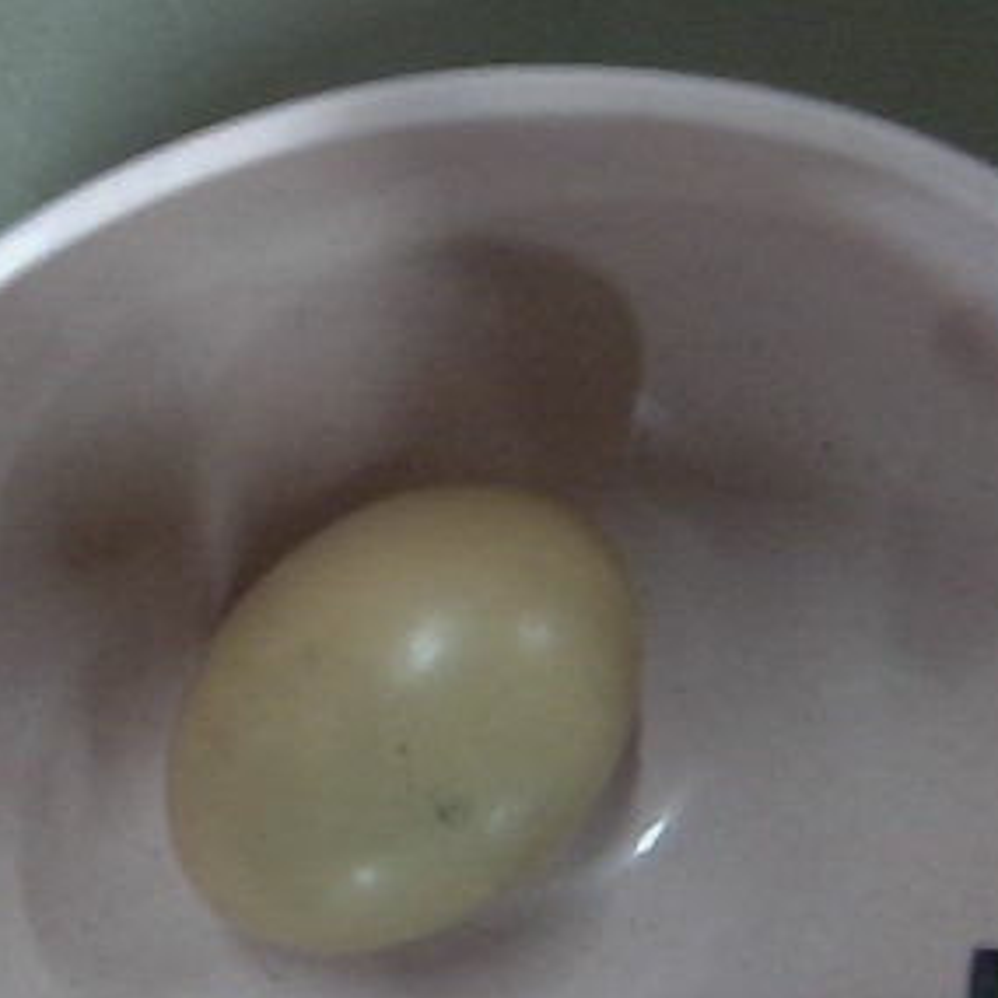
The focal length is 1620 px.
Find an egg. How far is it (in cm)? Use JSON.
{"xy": [404, 709], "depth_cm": 16.5}
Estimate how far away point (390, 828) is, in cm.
16.8
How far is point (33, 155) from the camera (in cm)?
18.7
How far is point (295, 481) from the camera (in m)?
0.188
